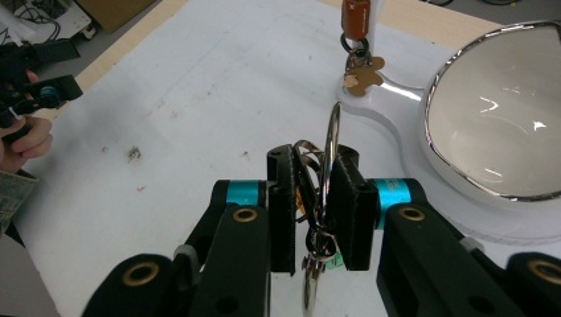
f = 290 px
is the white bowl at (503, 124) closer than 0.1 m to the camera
no

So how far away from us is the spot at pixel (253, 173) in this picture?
about 0.322 m

